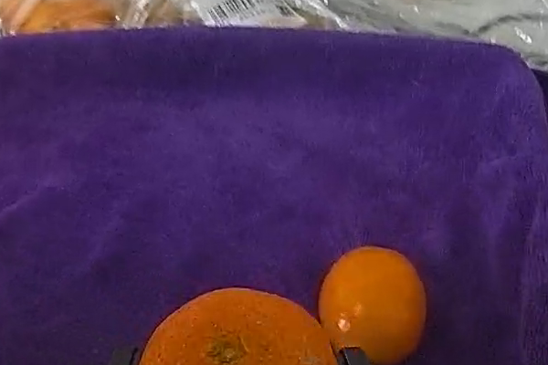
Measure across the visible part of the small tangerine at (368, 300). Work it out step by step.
True size ≈ 3.2 cm
Edges: (324, 279), (425, 327)
Size in the image = √((425 − 324)² + (327 − 279)²) = 112 px
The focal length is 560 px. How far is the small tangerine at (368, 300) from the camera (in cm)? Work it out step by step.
Depth = focal length × true size / size in the image = 560 × 3.2 / 112 = 16.0 cm
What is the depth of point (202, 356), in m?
0.097
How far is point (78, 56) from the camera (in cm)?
27.2
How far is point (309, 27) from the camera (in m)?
0.243
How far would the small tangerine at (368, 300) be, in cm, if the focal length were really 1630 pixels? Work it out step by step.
Depth = focal length × true size / size in the image = 1630 × 3.2 / 112 = 46.6 cm
